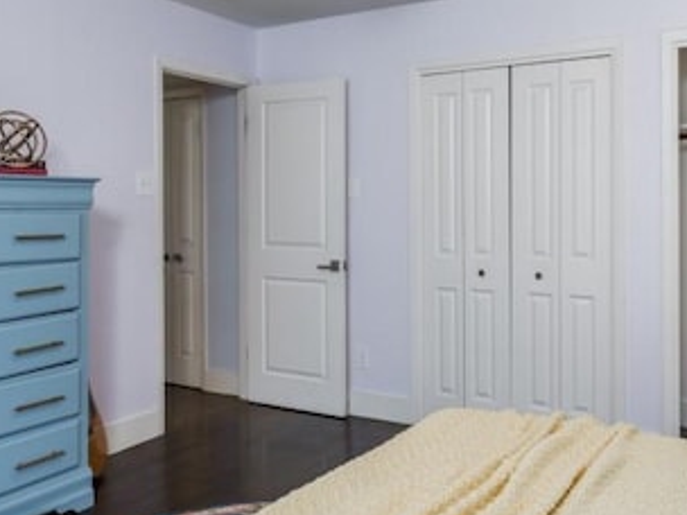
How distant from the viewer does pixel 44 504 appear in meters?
3.05

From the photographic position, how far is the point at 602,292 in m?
3.72

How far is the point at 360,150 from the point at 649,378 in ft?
6.79

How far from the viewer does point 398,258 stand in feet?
14.2

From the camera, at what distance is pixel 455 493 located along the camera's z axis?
1680 millimetres

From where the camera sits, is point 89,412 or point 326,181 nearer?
point 89,412

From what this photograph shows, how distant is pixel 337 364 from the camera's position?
4496 millimetres

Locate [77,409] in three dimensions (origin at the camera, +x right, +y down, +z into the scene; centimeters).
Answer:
(-111, 64, 321)

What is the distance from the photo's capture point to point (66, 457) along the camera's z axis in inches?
124

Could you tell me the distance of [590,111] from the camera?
369 cm

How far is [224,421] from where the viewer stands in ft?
14.6

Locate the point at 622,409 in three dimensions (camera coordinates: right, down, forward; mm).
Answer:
(1430, 771, 3688)

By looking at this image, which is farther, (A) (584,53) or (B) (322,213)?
(B) (322,213)

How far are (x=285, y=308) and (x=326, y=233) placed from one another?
57 centimetres

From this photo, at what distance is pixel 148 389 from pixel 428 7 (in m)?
2.66

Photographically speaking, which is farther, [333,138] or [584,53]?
[333,138]

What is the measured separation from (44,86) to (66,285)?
104 centimetres

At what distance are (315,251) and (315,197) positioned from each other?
0.34 meters

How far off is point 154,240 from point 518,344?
2.08m

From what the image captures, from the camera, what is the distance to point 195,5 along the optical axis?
4.23 meters

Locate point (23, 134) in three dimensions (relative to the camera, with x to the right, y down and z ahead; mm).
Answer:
(-1396, -550, 3276)
